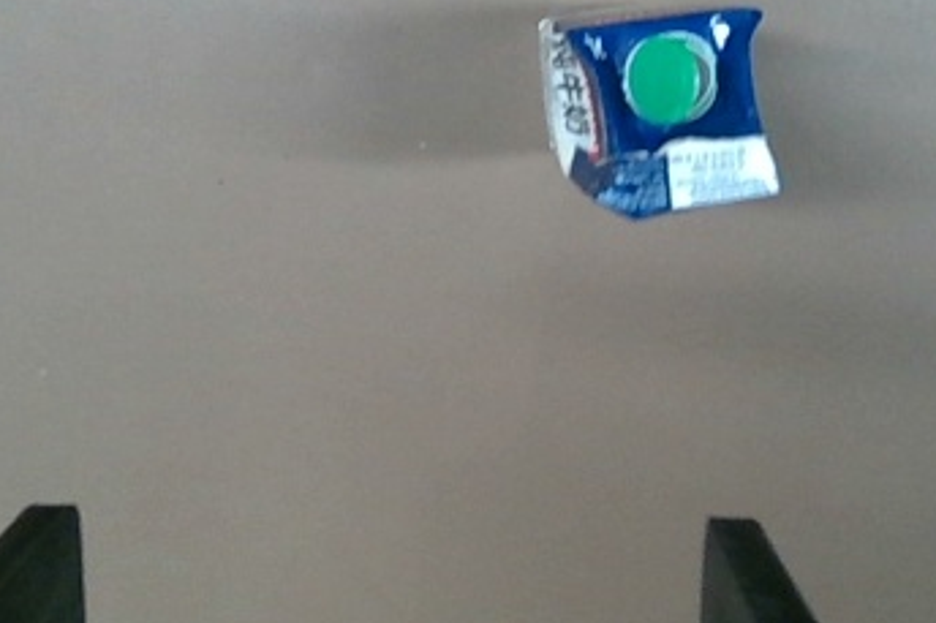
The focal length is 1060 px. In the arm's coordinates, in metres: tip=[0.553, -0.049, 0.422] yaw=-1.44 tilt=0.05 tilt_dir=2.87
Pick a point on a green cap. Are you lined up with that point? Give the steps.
Green cap: pixel (673, 66)
Going straight down, the gripper lands at: (456, 186)
Error right in the image ≈ 0.084 m
Error up in the image ≈ 0.070 m
Image right, in the arm's axes = (cos(yaw), sin(yaw)) = (cos(-1.44), sin(-1.44)) = (0.130, -0.991)
Image up, in the arm's axes = (-sin(yaw), cos(yaw)) = (0.991, 0.130)
Move = error right · image right + error up · image up = 0.084 · (0.130, -0.991) + 0.070 · (0.991, 0.130) = (0.080, -0.074) m
New position = tip + move = (0.553, -0.049) + (0.080, -0.074) = (0.633, -0.123) m
Distance to move = √(0.080² + (-0.074)²) = 0.109 m
Lined up (within 0.02 m)? 0.109 ≥ 0.02, so no
